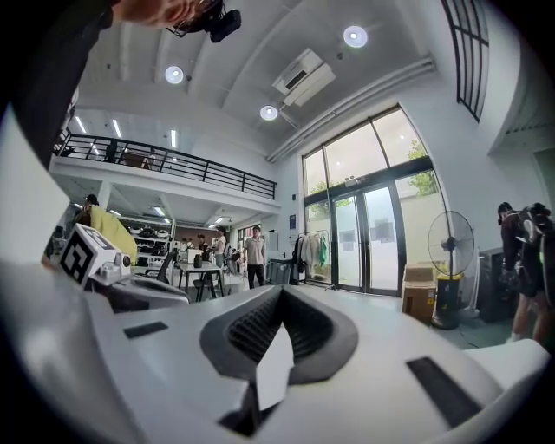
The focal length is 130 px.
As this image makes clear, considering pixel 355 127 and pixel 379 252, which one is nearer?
pixel 379 252

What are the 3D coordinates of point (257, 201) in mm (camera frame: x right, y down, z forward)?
(-808, -629, 4289)

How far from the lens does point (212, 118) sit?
152.91 inches

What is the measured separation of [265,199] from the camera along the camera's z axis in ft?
14.620

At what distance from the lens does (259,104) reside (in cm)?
384.0

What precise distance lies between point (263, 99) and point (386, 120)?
3.999 metres

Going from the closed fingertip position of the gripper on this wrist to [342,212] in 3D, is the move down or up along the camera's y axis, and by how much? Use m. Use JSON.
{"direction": "up", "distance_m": 0.282}

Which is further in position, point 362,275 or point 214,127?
point 214,127

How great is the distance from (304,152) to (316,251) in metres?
3.533

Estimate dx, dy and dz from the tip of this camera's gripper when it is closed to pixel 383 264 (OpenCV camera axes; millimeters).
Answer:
(2224, 892, 2245)

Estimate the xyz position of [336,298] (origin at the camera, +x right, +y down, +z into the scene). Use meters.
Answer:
(1.211, 1.712, 2.501)

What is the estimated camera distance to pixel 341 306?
2.102 metres

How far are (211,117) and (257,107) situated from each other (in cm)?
177.4

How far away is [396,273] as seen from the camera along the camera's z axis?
2.095m

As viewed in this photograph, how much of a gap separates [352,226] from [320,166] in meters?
2.265

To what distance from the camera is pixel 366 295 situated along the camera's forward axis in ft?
8.013

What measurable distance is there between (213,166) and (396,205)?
5136 mm

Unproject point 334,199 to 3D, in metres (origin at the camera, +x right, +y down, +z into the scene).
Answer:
(1.486, -0.606, 3.522)

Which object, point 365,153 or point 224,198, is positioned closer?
point 365,153

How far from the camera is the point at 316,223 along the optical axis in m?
3.956

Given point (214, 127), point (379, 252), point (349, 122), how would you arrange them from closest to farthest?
point (379, 252), point (349, 122), point (214, 127)

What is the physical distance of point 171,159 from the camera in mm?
3132

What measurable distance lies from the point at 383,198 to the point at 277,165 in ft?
14.205

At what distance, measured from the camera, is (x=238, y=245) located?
6.696 m

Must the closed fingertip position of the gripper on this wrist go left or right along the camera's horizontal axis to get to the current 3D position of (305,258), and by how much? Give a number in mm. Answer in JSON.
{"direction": "right", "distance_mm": 630}

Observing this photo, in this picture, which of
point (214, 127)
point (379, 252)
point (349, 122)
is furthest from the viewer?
point (214, 127)

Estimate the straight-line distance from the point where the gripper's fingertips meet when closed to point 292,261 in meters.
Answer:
3.824
